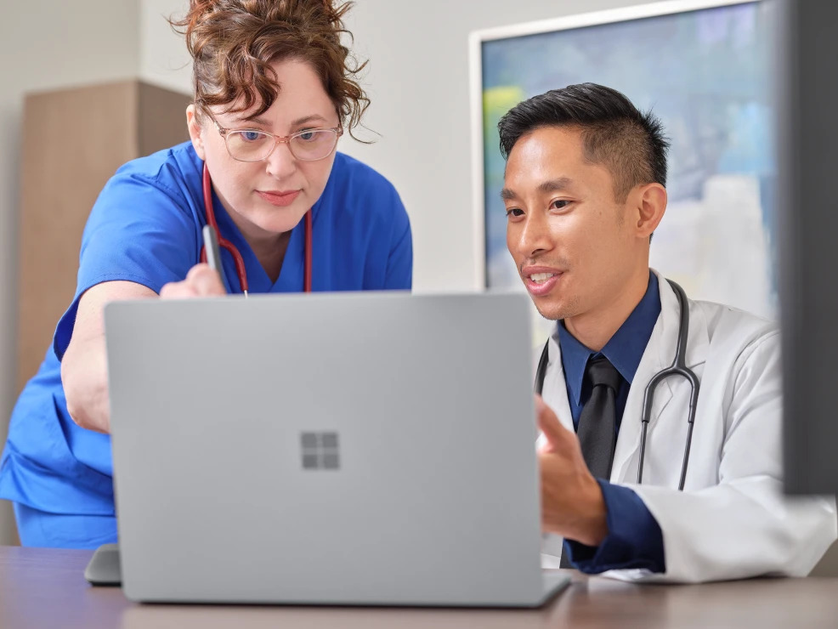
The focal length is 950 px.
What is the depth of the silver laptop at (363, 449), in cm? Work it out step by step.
Opposite edges: (112, 449), (536, 449)
Actual size ≈ 33.8 cm
Size in the image = 536 - 112 = 424 px
Distance = focal length × actual size / size in the image = 950 × 33.8 / 424 = 75.7 cm
